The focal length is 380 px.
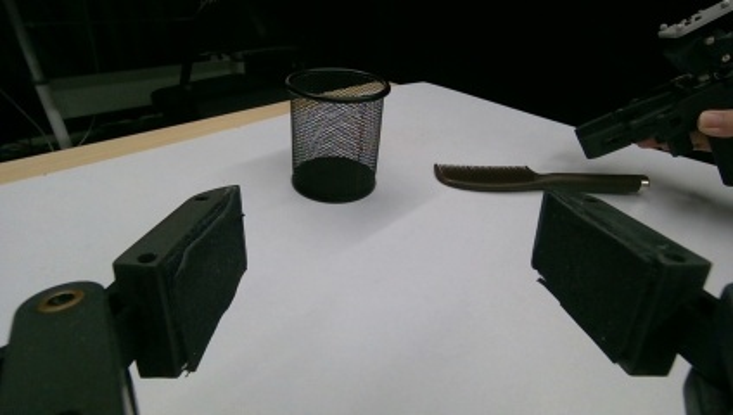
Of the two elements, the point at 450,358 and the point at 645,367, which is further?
the point at 450,358

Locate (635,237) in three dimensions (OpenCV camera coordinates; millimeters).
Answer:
(56, 6, 77)

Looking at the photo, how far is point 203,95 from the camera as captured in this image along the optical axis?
1.178m

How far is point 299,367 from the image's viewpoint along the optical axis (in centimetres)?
20.7

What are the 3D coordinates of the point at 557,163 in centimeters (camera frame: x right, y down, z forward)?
(23.3, -5.4, 45.6)

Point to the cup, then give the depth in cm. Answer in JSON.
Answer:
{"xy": [336, 132], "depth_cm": 30.8}

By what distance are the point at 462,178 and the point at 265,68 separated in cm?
166.0

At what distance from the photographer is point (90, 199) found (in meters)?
0.322

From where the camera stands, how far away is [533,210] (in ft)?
1.193

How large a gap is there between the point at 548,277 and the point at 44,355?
4.18 inches

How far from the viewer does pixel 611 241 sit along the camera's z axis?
0.259ft

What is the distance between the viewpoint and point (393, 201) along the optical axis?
1.169 feet

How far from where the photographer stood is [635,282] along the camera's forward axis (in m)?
0.073

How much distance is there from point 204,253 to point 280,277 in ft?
0.619

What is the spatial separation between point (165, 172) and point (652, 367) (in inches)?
15.65

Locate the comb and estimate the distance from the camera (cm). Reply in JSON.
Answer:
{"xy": [526, 178], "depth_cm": 39.3}

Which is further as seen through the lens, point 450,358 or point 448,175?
point 448,175

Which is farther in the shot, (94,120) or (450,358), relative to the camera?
(94,120)

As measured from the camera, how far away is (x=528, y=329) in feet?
0.790
